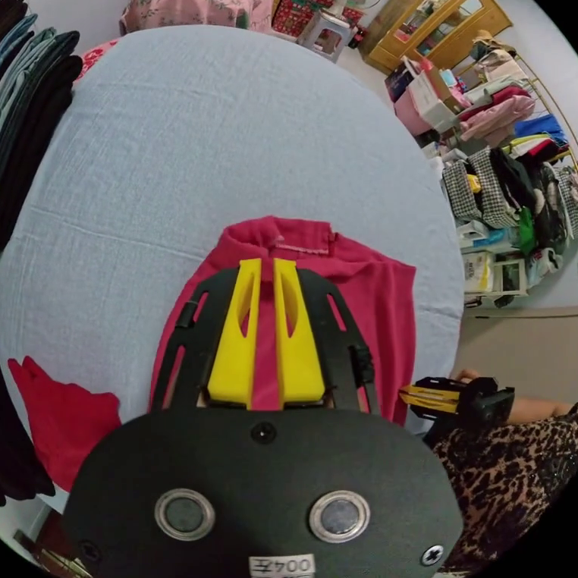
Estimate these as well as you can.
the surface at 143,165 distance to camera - 233 mm
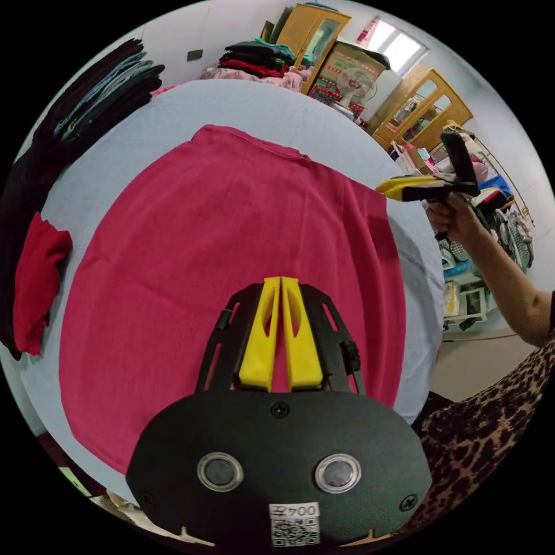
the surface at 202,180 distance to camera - 179 mm
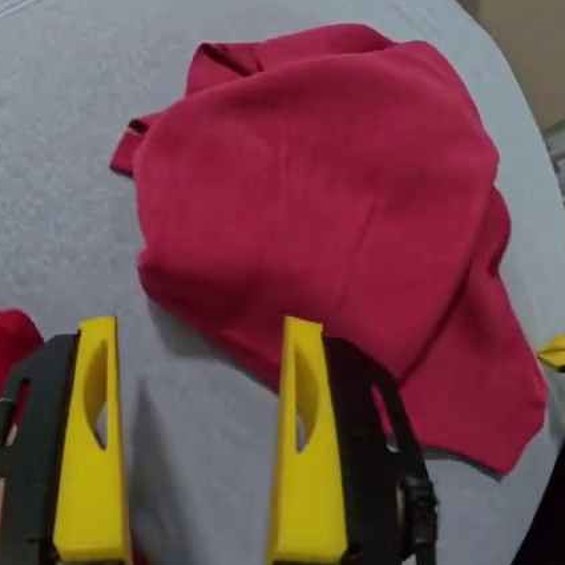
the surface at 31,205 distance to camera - 165 mm
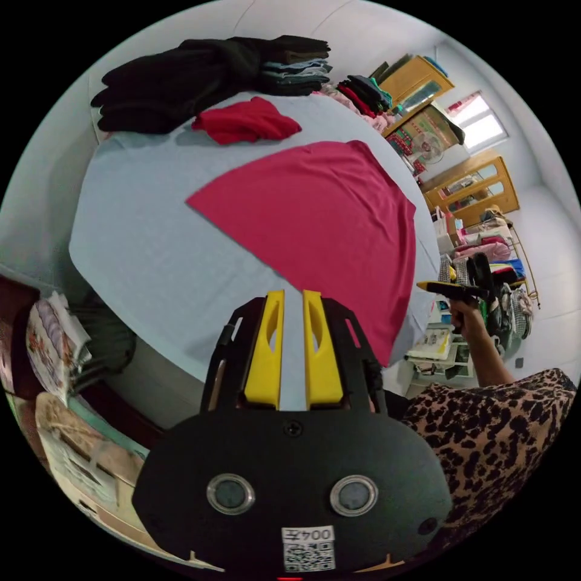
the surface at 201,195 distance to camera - 229 mm
